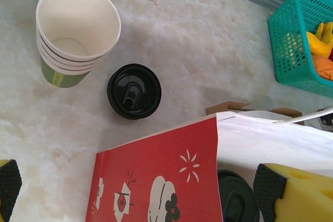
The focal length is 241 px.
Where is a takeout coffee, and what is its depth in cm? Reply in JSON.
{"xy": [134, 90], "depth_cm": 40.1}
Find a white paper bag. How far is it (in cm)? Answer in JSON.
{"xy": [157, 175], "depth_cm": 19.2}
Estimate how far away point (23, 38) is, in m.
0.376
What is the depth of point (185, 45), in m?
0.505
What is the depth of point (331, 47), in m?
0.624
